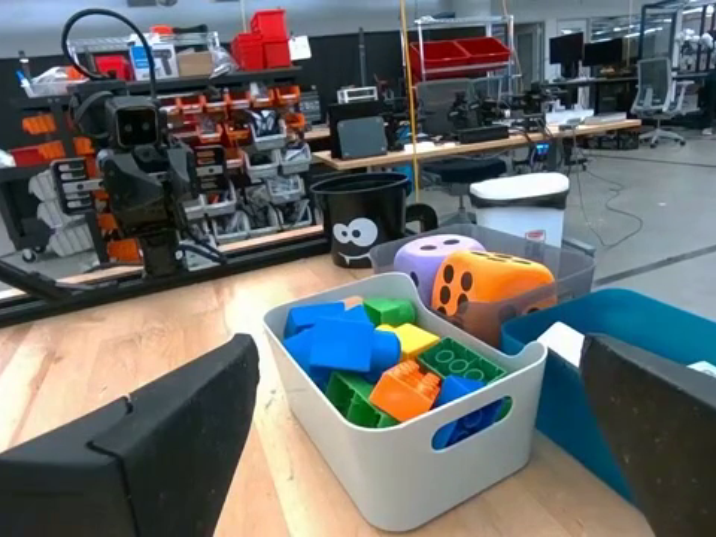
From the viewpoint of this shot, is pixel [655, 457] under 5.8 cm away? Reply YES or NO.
NO
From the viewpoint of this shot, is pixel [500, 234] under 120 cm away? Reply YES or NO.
YES
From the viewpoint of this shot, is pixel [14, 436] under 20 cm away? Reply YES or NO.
NO
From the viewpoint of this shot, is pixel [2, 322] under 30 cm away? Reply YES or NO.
NO
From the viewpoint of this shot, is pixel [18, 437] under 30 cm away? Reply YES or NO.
NO
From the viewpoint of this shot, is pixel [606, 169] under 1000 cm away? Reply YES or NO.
YES
